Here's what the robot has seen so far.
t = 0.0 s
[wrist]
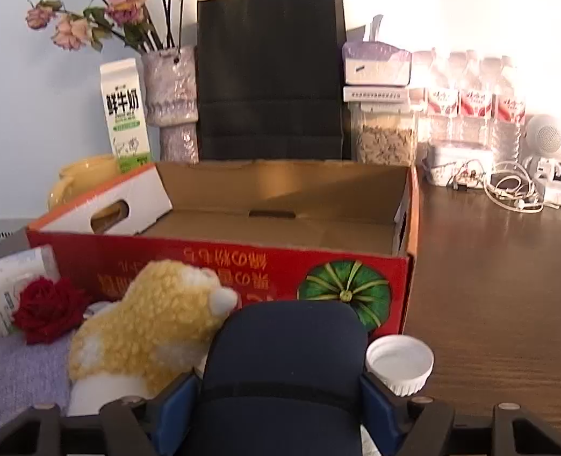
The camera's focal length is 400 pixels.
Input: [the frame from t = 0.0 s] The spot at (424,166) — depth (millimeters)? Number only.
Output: 616
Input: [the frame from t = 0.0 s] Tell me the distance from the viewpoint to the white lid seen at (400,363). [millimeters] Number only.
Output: 216
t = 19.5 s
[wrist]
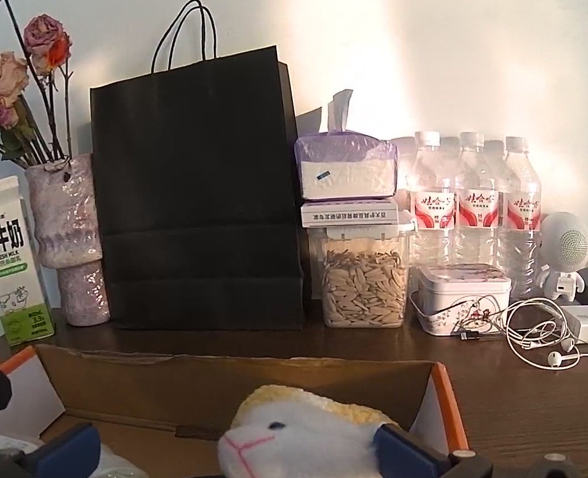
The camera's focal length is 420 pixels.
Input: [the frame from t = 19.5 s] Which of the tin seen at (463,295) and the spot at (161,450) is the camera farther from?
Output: tin seen at (463,295)
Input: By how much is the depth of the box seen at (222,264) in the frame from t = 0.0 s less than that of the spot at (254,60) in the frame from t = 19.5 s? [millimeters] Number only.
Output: 175
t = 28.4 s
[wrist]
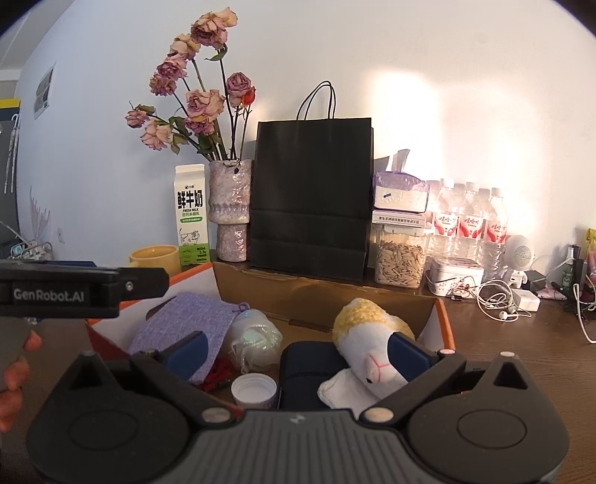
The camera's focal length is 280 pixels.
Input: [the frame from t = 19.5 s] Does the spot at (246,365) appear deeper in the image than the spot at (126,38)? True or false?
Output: false
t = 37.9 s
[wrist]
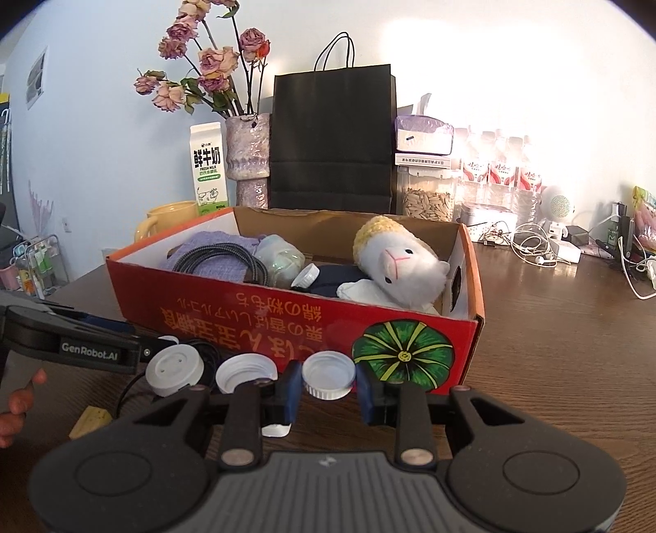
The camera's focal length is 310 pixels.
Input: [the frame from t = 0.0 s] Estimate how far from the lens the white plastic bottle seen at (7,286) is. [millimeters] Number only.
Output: 257
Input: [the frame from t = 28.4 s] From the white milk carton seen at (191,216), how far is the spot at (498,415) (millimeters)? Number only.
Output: 626
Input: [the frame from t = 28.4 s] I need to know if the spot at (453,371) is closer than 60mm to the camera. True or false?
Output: false
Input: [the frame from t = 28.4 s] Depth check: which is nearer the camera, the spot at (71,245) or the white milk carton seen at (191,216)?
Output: white milk carton seen at (191,216)
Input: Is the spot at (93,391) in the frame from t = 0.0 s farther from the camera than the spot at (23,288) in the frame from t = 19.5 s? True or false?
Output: false
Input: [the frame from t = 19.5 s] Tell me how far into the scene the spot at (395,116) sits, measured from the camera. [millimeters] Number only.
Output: 529
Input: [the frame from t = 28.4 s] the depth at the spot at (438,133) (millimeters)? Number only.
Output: 507
